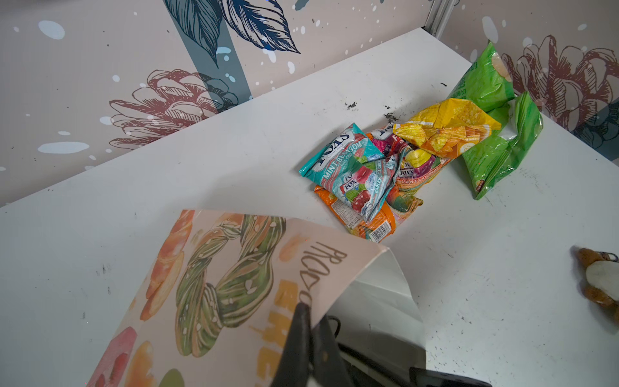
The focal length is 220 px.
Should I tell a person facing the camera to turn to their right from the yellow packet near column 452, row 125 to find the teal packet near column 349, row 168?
Yes
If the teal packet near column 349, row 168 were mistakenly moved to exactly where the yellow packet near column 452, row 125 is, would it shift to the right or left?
Right
